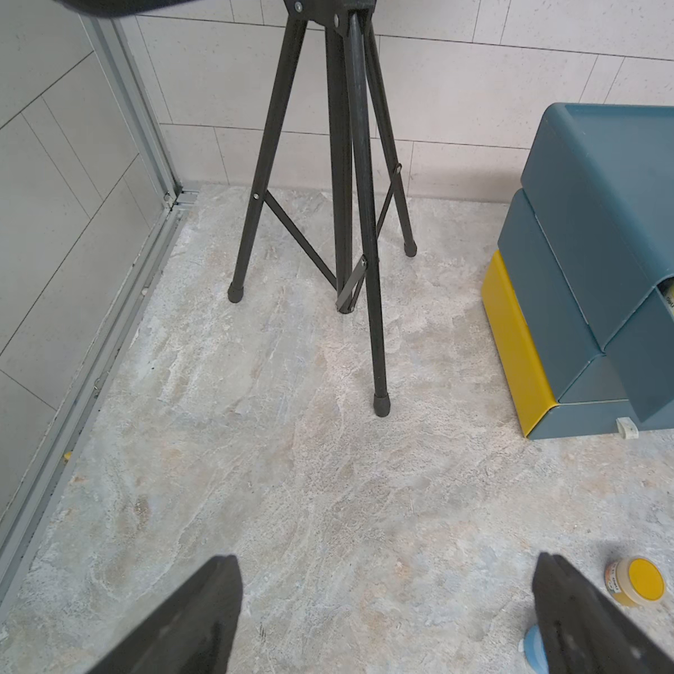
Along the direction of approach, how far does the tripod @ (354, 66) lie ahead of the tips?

23.0 cm or so.

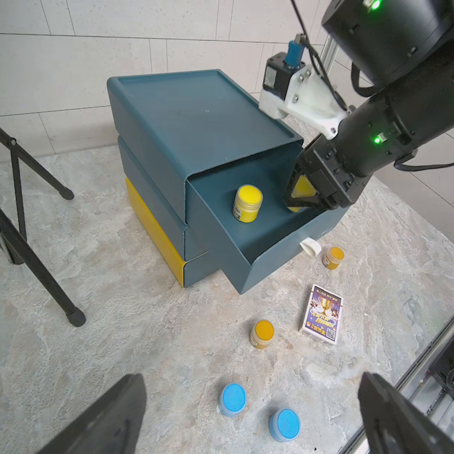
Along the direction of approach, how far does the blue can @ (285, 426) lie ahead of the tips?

12.1 cm or so.

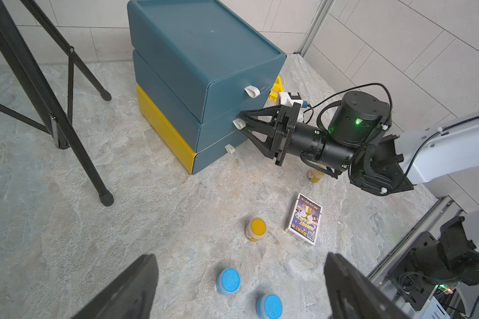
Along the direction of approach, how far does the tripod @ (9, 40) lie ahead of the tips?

16.1 cm or so.

